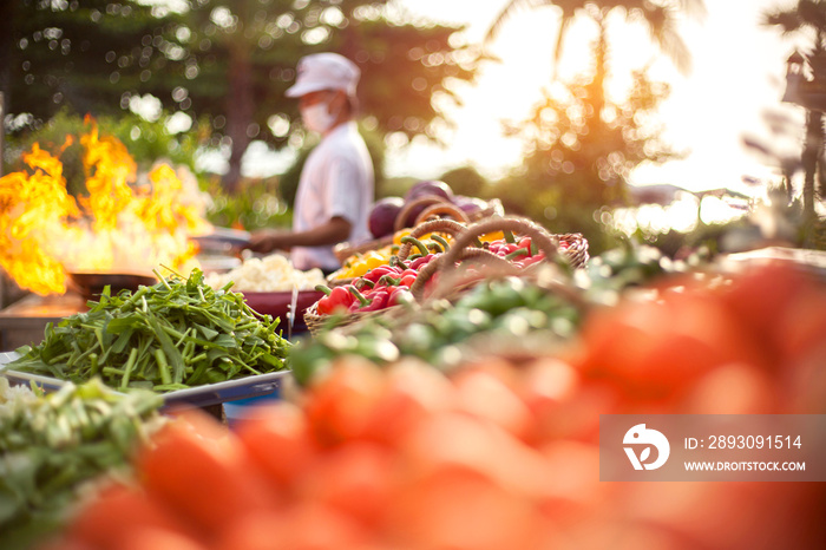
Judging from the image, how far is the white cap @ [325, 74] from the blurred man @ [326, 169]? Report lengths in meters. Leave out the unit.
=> 0.39
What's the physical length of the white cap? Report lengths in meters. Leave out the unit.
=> 0.29
